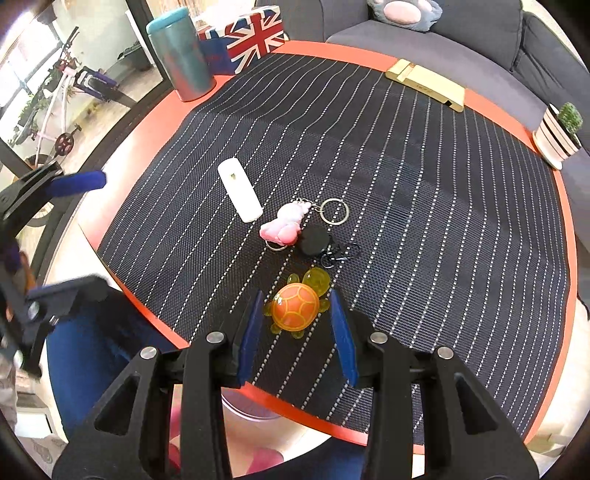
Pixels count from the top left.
(1) Is it the spot at (209,119) or the spot at (314,373) that's farther from the camera? Answer in a sentence.
Solution: The spot at (209,119) lies farther out.
(2) Which one is more distant from the lens: the spot at (135,133) or the spot at (334,404)? Answer in a sentence.
Solution: I think the spot at (135,133).
(3) dist the spot at (135,133) to the spot at (314,373) in millimetres? Roughly is fine. Answer in a sentence.
Solution: My estimate is 409 mm.
(4) Would you say the spot at (276,87) is behind the spot at (328,396), depth-wise, from the camera's view? Write 1 for yes and 0 for no.
Solution: 1
(5) How far does the camera sit from the spot at (144,132) in millimetres? Roughly is fine. Tell me briefly.
Solution: About 271 mm from the camera.
(6) Based on this photo, what's the distance between the spot at (328,396) and the spot at (144,132) in millimetres? Roughly is fine. Tell me briefly.
Solution: Around 408 mm.
(7) How much is the distance from the spot at (334,404) to the spot at (209,119) in millimetres? Roughly is fine. Answer in a sentence.
Solution: My estimate is 324 mm.
